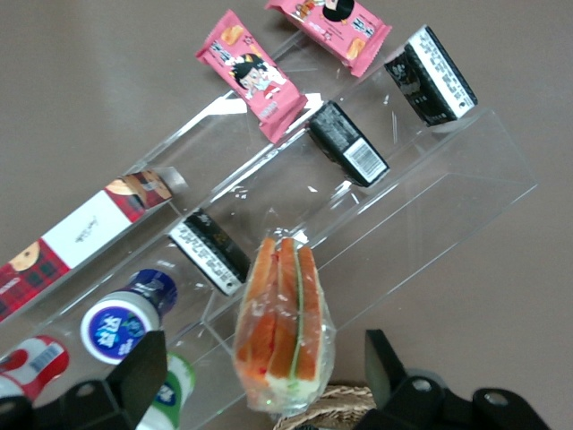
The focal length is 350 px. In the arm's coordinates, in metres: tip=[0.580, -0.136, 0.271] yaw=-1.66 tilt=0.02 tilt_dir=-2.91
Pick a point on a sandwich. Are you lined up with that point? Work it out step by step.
Sandwich: at (284, 335)
Going straight down, the gripper lands at: (275, 280)
Offset right in the image ≈ 0.006 m
Offset up in the image ≈ -0.021 m
Image right, in the arm's axes = (cos(yaw), sin(yaw)) = (cos(-1.66), sin(-1.66)) = (-0.089, -0.996)
Image up, in the arm's axes = (-sin(yaw), cos(yaw)) = (0.996, -0.089)
Move = offset right · image right + offset up · image up = 0.006 · (-0.089, -0.996) + (-0.021) · (0.996, -0.089) = (-0.021, -0.004) m
Goal = tip + move = (0.580, -0.136) + (-0.021, -0.004) = (0.559, -0.140) m
Length of the move = √((-0.021)² + (-0.004)²) = 0.021 m
Lined up (within 0.02 m)? 0.021 ≥ 0.02, so no
